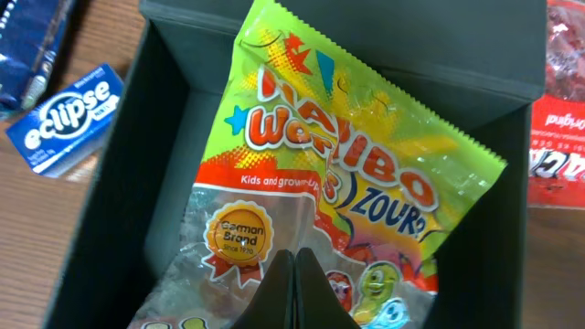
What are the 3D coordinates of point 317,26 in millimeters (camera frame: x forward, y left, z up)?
(145, -14, 66)

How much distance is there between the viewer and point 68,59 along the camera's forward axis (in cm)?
21.9

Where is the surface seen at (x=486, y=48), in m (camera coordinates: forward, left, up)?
(0.147, -0.098, 0.057)

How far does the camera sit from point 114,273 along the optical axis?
0.529 feet

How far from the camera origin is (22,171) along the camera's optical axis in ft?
0.66

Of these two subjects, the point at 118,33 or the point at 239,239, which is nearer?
the point at 239,239

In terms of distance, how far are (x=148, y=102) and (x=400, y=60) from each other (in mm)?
131

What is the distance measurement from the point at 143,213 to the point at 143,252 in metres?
0.03

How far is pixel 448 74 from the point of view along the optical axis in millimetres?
144

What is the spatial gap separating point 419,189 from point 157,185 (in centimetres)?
15.9

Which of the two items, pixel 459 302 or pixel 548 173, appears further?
pixel 548 173

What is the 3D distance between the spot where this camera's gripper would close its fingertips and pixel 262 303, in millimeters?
34

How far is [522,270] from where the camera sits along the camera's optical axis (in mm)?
133

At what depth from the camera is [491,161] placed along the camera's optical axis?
13.6 centimetres

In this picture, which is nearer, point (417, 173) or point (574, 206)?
point (417, 173)

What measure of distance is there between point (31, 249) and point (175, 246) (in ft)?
0.31

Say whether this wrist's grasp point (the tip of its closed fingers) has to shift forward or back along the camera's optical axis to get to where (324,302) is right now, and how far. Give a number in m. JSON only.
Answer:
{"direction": "back", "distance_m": 0.034}

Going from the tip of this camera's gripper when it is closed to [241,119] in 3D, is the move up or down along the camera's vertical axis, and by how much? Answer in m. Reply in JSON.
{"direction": "up", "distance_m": 0.052}

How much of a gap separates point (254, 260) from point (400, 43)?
12.2 cm

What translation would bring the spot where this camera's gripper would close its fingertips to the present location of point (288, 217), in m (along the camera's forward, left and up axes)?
(0.020, 0.000, 0.013)

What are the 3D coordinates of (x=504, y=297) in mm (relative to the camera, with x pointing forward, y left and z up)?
(137, -100, -63)

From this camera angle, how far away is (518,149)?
0.15m

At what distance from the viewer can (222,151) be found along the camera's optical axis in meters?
0.11

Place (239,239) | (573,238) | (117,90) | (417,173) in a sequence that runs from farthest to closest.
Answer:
(573,238), (117,90), (417,173), (239,239)

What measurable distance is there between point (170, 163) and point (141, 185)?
3.8 cm

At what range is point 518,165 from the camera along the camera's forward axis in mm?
145

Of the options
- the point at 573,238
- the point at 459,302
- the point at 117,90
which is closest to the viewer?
the point at 459,302
